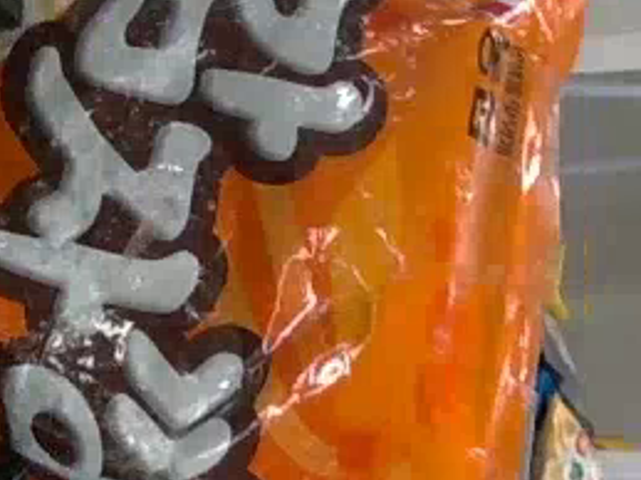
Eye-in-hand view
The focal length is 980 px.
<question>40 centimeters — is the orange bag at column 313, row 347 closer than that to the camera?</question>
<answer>yes</answer>
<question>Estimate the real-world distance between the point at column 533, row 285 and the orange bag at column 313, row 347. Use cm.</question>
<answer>That's roughly 6.1 centimeters.</answer>
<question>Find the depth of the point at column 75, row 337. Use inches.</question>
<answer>6.9 inches from the camera.</answer>
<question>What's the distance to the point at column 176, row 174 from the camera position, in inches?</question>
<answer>Looks like 7.2 inches.</answer>
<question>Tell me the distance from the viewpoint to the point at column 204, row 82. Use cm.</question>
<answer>I'd say 18.8 centimeters.</answer>
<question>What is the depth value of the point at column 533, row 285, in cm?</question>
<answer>It's roughly 21.8 centimeters from the lens.</answer>
